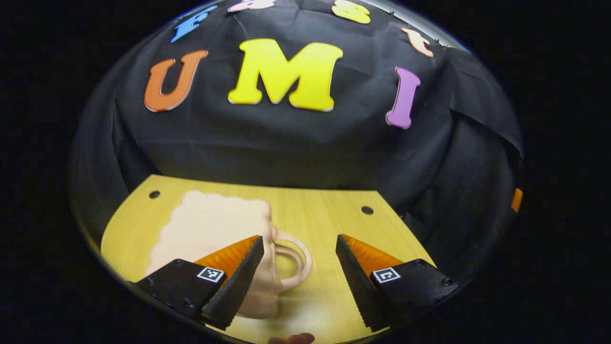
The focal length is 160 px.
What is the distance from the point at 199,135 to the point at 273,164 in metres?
0.296

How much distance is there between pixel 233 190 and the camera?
514 mm

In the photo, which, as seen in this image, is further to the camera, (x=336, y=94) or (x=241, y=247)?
(x=336, y=94)

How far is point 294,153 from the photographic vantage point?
0.512 m

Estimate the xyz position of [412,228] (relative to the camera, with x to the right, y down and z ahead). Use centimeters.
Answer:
(60.1, 36.0, 64.0)

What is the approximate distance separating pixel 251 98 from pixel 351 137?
14.40 inches

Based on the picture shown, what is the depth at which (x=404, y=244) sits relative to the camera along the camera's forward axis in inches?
14.87

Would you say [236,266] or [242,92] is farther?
[242,92]

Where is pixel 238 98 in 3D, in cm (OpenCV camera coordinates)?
(-20.5, -25.8, 38.4)

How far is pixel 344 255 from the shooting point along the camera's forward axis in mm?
106

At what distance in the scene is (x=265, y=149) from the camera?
48.8 cm

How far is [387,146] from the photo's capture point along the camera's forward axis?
545 mm

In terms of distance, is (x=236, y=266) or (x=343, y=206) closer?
(x=236, y=266)

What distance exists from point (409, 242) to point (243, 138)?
702 mm

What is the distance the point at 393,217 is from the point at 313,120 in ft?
1.687

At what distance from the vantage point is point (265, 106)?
0.415m

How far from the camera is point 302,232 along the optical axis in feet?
1.331
